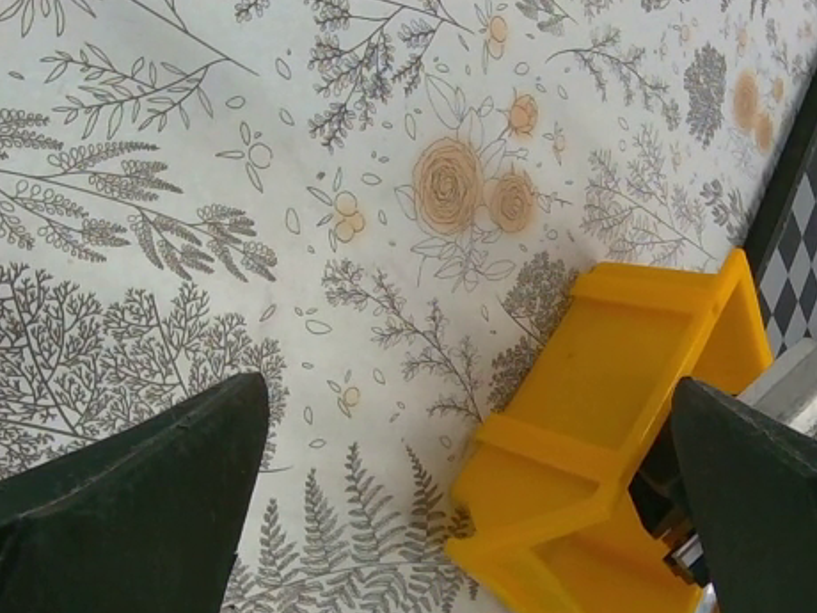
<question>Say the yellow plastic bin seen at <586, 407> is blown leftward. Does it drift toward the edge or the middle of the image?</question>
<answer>the middle</answer>
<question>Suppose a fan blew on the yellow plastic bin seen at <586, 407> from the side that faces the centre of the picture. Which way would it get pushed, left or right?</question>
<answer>right</answer>
